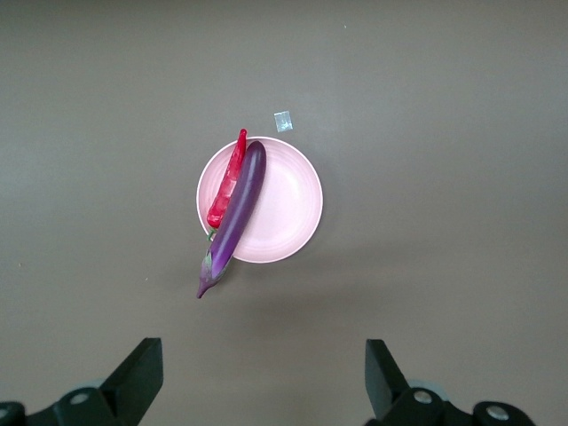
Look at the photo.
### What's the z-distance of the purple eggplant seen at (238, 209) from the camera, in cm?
50.8 cm or so.

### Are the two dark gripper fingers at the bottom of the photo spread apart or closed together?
Spread apart

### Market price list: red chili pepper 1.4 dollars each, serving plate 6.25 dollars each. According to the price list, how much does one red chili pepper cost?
One red chili pepper costs 1.4 dollars.

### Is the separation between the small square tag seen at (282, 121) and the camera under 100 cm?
yes

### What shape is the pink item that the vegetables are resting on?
It is round.

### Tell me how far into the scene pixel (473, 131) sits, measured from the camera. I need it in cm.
Around 53.4 cm.

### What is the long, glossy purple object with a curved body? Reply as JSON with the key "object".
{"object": "eggplant"}

